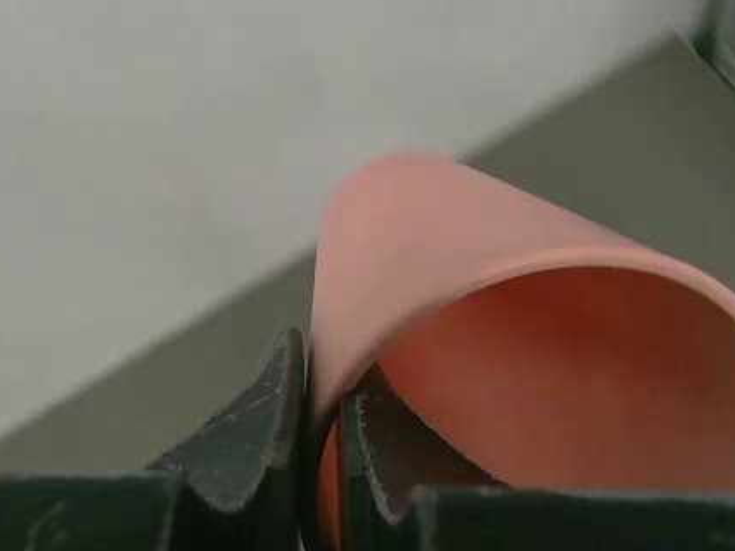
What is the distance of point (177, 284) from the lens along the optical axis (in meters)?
0.553

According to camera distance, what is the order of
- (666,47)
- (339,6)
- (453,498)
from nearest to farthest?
1. (453,498)
2. (339,6)
3. (666,47)

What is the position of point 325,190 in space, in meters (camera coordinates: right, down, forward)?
(-0.033, -0.068, 0.538)

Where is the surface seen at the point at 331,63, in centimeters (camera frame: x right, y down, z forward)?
(-2.3, -13.3, 41.8)

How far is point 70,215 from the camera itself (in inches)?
16.77

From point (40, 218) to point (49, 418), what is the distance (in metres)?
0.246

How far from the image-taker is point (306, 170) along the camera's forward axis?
0.502m

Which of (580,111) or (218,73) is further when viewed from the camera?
(580,111)

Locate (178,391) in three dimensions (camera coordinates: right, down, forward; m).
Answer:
(-0.156, 0.096, 0.558)

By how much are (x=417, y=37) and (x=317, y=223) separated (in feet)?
0.641

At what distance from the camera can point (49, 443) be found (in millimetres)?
577

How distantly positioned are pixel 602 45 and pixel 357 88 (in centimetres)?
21.8

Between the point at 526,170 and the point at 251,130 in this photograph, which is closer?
the point at 251,130

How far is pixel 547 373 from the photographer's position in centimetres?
17.6

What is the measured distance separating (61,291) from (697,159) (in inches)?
18.74

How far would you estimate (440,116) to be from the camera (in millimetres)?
521

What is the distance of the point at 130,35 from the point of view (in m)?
0.334

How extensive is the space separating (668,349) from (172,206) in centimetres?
38.5

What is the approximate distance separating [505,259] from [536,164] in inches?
17.87

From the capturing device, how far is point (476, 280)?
0.325ft

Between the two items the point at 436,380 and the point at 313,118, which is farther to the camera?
the point at 313,118

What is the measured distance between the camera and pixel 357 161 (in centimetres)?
52.3

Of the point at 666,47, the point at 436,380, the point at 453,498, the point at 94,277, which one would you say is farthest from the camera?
the point at 666,47
